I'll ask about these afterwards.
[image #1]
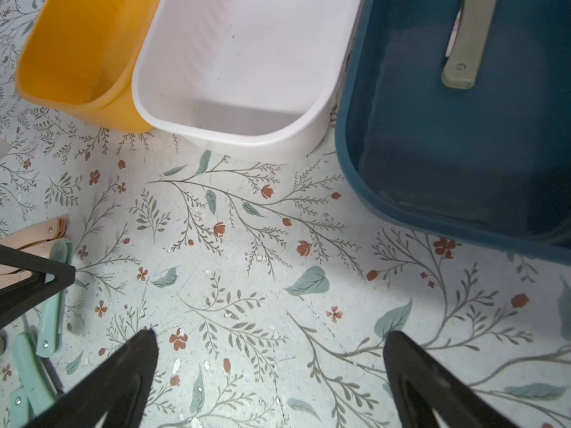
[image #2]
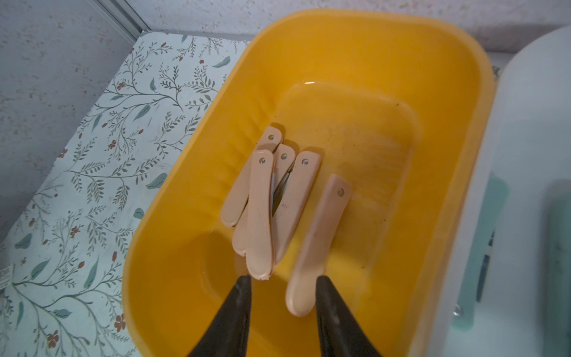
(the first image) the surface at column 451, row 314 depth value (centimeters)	17
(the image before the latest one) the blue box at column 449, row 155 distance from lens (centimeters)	18
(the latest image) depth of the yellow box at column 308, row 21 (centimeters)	16
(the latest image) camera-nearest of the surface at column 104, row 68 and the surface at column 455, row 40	surface at column 455, row 40
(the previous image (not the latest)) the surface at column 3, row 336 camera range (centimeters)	25
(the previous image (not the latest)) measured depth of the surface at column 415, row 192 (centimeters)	18
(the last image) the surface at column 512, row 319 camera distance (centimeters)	12
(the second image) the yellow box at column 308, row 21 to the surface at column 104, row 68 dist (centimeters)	44
